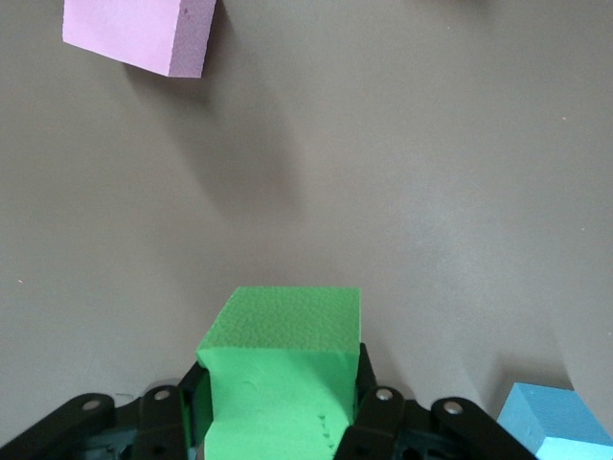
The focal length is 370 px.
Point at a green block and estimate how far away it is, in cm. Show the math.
Pixel: (280, 350)
Opposite edges: (211, 373), (355, 373)
Apparent span = 355 - 211 = 144 px
Actual span ≈ 5.1 cm
Depth = focal length × actual span / apparent span = 370 × 5.1 / 144 = 13.1 cm
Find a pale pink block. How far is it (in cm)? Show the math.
Pixel: (156, 35)
Opposite edges: (63, 38), (207, 38)
Apparent span = 207 - 63 = 144 px
Actual span ≈ 8.3 cm
Depth = focal length × actual span / apparent span = 370 × 8.3 / 144 = 21.3 cm
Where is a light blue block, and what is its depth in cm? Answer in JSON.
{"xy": [548, 419], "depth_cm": 31.6}
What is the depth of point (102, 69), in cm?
27.0
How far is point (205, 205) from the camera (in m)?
0.305
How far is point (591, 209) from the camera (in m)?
0.285
